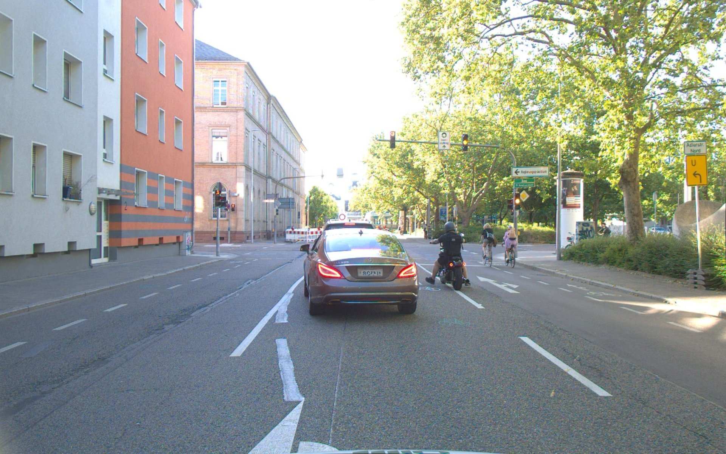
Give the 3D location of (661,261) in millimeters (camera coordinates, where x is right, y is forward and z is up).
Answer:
(8552, 17857, -1078)

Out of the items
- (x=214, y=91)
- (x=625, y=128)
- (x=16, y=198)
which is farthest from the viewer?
(x=214, y=91)

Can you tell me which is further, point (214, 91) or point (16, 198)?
point (214, 91)

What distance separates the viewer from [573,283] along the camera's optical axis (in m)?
17.4

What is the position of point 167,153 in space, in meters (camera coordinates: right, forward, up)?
(-8.93, 27.07, 2.94)

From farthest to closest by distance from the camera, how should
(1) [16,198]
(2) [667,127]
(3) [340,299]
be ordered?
1. (2) [667,127]
2. (1) [16,198]
3. (3) [340,299]

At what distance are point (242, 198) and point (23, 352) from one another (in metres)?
40.9

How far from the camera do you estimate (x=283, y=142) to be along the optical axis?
71031 millimetres

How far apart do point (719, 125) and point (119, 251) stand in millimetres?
23083

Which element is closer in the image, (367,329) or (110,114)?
(367,329)

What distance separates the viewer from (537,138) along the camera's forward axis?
183ft

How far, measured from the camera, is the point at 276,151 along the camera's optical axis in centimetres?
6549

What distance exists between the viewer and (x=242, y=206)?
158 ft

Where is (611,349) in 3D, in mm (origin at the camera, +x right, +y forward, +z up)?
(3139, 7896, -1547)

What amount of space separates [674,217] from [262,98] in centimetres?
4464

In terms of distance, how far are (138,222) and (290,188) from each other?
177 feet

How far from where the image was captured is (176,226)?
28.3 metres

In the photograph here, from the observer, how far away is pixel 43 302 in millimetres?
12175

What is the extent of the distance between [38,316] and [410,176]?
60.7 meters

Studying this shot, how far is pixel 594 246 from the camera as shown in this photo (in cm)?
2335

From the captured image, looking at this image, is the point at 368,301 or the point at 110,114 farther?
the point at 110,114

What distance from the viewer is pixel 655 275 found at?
1830cm

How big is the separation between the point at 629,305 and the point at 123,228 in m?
17.1
